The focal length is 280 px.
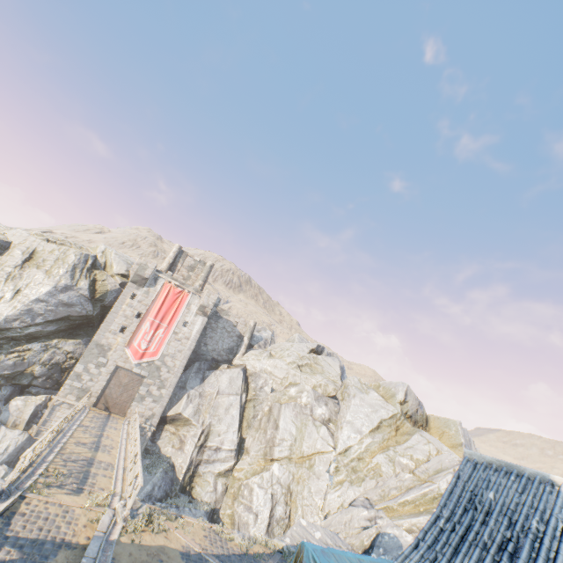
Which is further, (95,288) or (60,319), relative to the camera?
(95,288)

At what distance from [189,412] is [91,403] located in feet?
29.3

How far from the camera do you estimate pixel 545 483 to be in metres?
5.15

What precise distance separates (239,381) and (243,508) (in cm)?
1178

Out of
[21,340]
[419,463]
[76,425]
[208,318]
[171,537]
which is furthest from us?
[208,318]

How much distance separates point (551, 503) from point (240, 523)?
24.5m

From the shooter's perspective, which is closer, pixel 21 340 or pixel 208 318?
pixel 21 340

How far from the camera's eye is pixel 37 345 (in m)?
25.5

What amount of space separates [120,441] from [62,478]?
8332mm

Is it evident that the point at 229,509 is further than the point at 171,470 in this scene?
No

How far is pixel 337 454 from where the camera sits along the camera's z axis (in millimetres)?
23859

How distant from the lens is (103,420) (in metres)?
23.2

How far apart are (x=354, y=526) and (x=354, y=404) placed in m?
11.0

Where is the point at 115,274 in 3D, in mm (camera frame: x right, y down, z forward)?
(-18813, -749, 31938)

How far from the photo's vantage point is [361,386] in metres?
30.8

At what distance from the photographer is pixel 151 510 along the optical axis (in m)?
12.1

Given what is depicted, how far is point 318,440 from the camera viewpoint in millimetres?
25391

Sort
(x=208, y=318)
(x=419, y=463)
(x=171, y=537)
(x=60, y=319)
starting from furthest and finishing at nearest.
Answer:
(x=208, y=318), (x=60, y=319), (x=419, y=463), (x=171, y=537)

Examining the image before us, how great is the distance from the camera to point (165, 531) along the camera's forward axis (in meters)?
11.3

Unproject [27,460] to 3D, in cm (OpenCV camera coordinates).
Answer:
(-1021, 720, 1132)

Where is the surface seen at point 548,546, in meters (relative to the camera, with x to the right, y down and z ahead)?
(4.11, 4.09, 4.34)

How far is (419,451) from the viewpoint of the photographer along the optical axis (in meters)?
23.7

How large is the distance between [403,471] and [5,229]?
45749 mm
